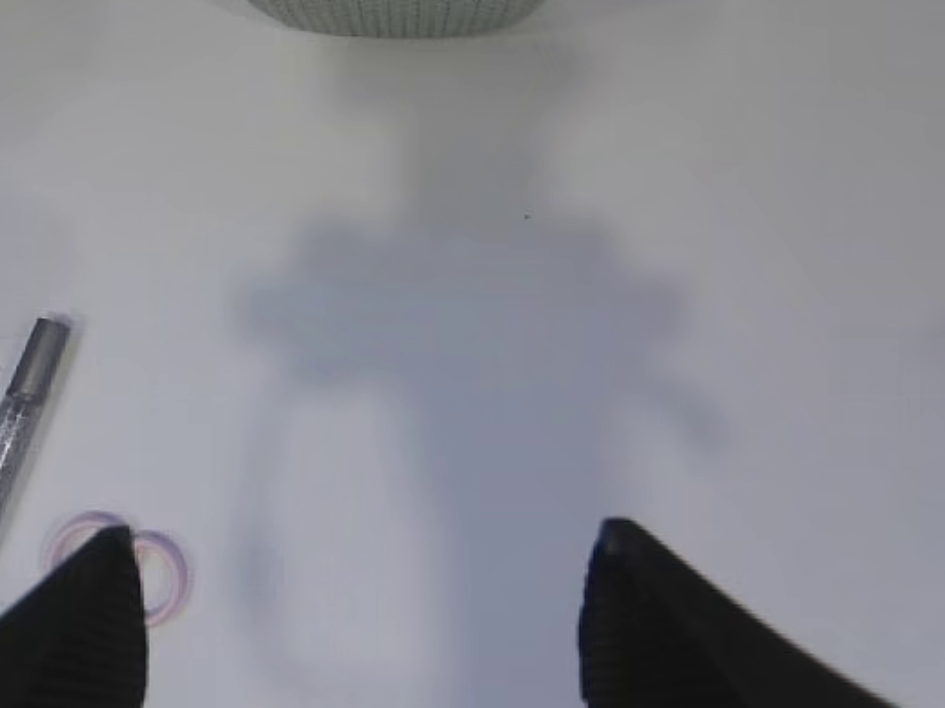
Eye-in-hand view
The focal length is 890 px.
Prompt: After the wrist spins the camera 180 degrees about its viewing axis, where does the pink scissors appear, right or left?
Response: right

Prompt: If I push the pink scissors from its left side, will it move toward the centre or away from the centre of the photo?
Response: toward the centre

